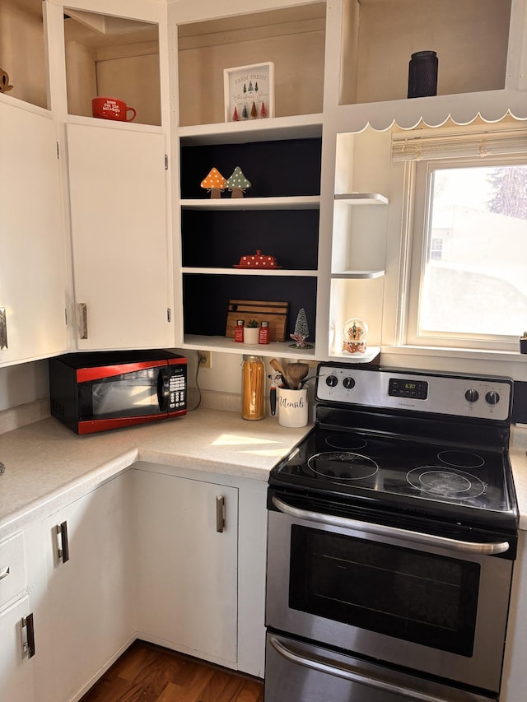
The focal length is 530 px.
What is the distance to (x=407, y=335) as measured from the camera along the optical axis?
7.00 feet

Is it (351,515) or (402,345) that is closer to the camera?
(351,515)

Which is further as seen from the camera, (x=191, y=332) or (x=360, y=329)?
(x=191, y=332)

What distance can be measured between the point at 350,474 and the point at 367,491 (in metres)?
0.14

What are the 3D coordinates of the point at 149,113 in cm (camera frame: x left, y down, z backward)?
(49, -103, -229)

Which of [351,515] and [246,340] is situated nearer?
[351,515]

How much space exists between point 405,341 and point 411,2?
4.03 ft

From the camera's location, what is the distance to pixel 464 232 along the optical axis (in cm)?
201

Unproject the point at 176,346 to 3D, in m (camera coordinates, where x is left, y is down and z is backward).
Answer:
(0.35, -0.02, -2.15)

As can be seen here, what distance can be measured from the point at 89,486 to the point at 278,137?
1.46 meters

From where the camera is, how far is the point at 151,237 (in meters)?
2.02

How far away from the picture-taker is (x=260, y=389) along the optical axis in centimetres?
221

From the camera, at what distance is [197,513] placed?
73.5 inches

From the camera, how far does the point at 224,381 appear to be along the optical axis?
7.82 ft

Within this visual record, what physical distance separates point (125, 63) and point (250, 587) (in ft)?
7.12

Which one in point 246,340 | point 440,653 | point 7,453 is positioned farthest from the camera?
point 246,340

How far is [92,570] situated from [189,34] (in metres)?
2.07

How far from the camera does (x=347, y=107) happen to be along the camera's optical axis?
1.78 m

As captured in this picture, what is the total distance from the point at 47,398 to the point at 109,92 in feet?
4.46

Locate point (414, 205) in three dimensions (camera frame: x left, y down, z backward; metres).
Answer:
(-0.58, -0.56, -2.04)

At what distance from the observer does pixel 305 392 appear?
213 centimetres

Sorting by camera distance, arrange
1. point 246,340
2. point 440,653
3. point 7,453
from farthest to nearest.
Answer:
point 246,340
point 7,453
point 440,653

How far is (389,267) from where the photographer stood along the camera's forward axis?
6.88 ft
